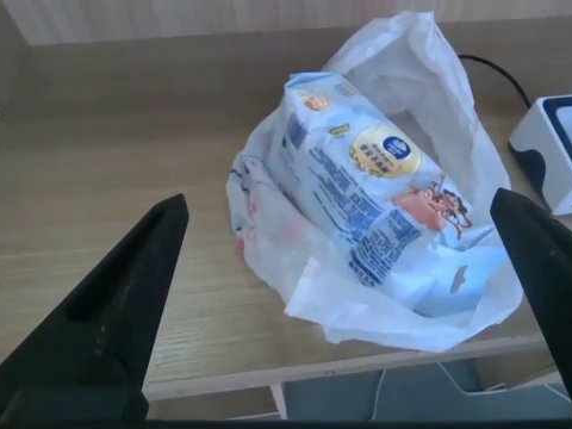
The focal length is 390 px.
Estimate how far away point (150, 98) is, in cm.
46.5
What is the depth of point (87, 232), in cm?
36.7
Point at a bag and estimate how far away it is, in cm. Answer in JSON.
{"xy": [387, 269], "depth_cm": 28.4}
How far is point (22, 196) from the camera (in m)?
0.39
